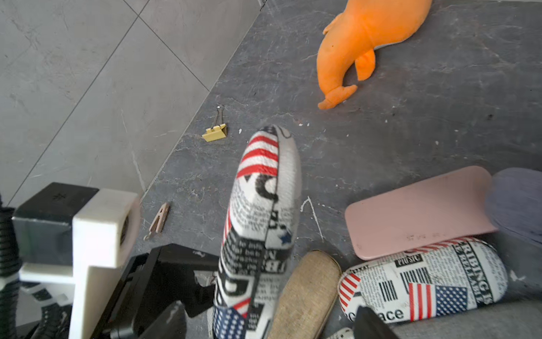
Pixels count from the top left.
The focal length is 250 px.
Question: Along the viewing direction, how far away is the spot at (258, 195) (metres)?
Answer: 0.109 metres

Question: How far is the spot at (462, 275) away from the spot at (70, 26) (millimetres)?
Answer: 645 millimetres

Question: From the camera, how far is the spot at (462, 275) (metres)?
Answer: 0.239 metres

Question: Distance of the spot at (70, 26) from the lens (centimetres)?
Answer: 42.4 centimetres

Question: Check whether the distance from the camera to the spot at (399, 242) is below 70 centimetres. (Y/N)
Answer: Y

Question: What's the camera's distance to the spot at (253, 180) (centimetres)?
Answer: 11.0 centimetres

